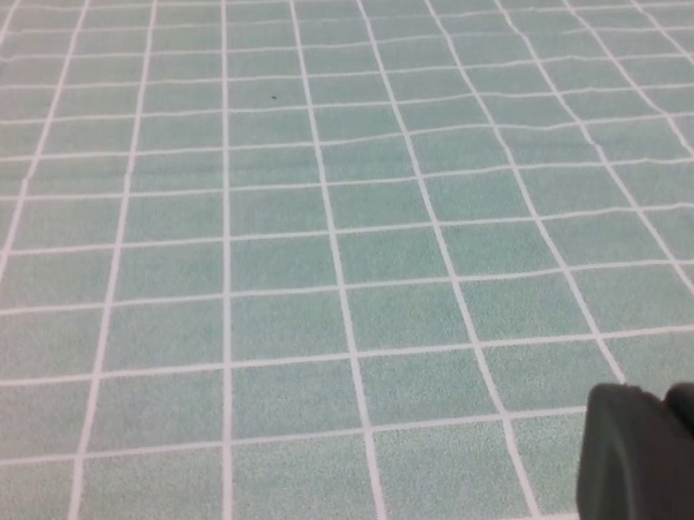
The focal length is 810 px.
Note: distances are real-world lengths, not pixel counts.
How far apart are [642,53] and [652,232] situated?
19.4 centimetres

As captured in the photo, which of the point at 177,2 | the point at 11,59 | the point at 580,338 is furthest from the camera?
the point at 177,2

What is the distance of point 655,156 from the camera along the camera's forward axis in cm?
43.6

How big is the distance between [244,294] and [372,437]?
0.093 meters

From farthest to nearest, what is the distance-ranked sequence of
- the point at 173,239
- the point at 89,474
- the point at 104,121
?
the point at 104,121 > the point at 173,239 > the point at 89,474

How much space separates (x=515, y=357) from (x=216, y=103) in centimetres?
25.4

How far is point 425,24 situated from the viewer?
1.877ft

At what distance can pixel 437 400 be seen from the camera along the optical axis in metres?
0.307

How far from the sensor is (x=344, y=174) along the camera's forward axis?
1.396 feet

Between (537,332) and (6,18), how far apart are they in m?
0.453

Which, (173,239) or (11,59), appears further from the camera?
(11,59)

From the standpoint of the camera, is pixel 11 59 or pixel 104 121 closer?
pixel 104 121

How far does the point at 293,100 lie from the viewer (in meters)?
0.489

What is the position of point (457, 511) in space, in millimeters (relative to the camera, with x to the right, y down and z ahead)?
(37, 84, 271)

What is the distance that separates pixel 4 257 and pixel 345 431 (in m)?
0.183

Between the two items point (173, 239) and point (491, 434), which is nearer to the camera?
point (491, 434)

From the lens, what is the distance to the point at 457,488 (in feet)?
0.911

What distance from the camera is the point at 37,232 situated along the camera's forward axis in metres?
0.385

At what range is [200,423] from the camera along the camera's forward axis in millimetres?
297

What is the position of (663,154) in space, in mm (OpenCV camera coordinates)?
(168, -56, 438)

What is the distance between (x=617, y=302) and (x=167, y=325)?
0.190 metres

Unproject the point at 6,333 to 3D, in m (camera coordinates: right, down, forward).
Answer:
(-0.139, 0.030, 0.333)

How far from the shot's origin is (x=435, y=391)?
12.23 inches
